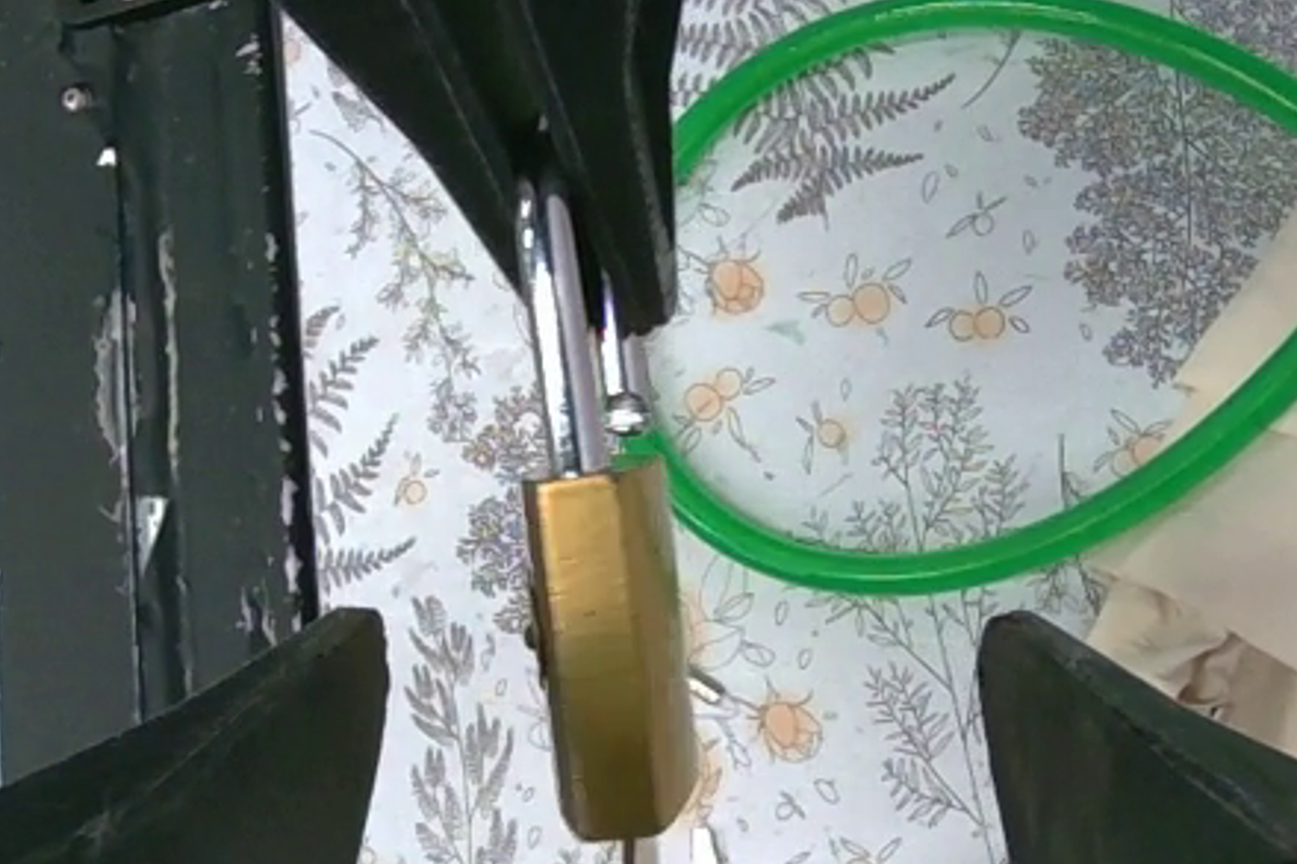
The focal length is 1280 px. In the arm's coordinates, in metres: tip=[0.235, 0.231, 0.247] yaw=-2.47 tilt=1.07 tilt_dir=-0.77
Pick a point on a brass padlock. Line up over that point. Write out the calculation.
Brass padlock: at (602, 555)
Going straight down, the gripper lands at: (683, 639)
Offset right in the image ~ -0.005 m
Offset up in the image ~ 0.009 m
Image right, in the arm's axes = (cos(yaw), sin(yaw)) = (cos(-2.47), sin(-2.47)) = (-0.783, -0.622)
Image up, in the arm's axes = (-sin(yaw), cos(yaw)) = (0.622, -0.783)
Move = offset right * image right + offset up * image up = -0.005 * (-0.783, -0.622) + 0.009 * (0.622, -0.783) = (0.010, -0.004) m
Target = tip + move = (0.235, 0.231) + (0.010, -0.004) = (0.245, 0.227) m
Length of the move = sqrt(0.010**2 + (-0.004)**2) = 0.011 m
Lined up to begin with (within 0.02 m)? 0.011 < 0.02, so yes
